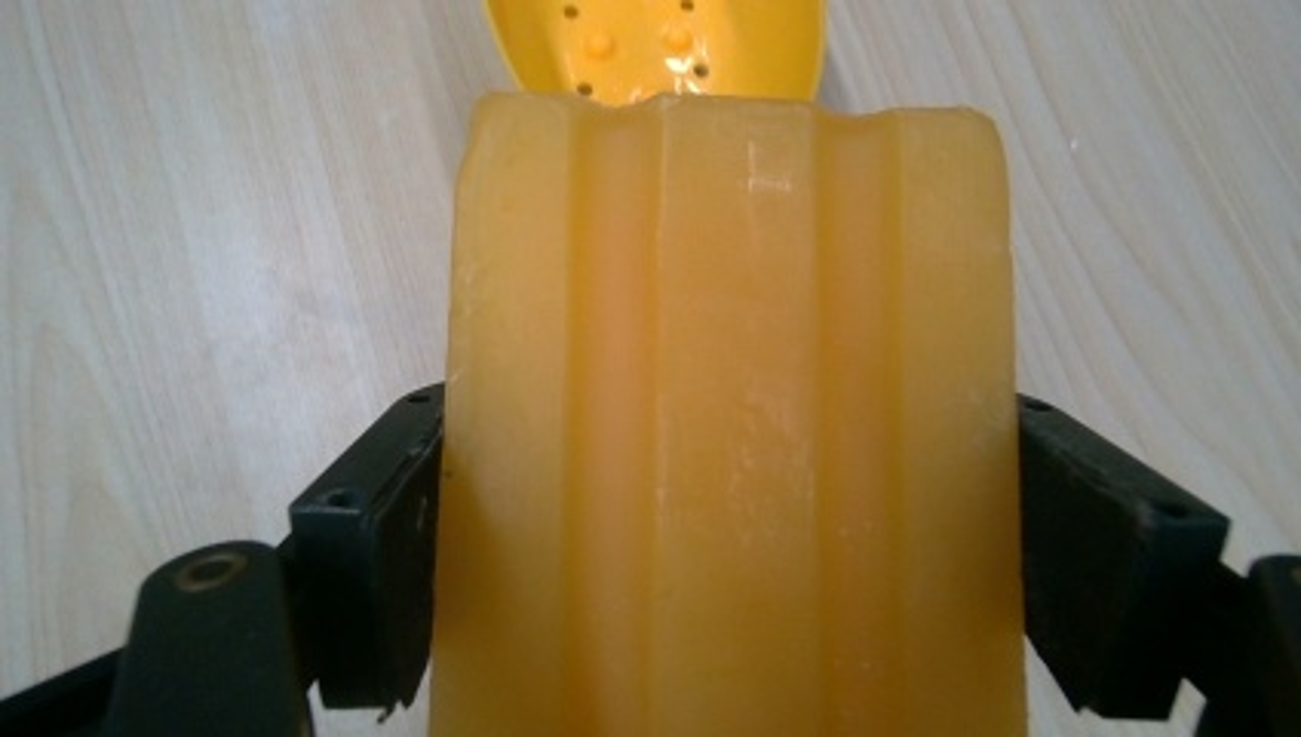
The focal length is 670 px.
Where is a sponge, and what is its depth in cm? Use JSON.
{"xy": [728, 431], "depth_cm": 7.5}
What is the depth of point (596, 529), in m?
0.075
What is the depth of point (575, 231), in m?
0.079
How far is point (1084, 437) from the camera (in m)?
0.077
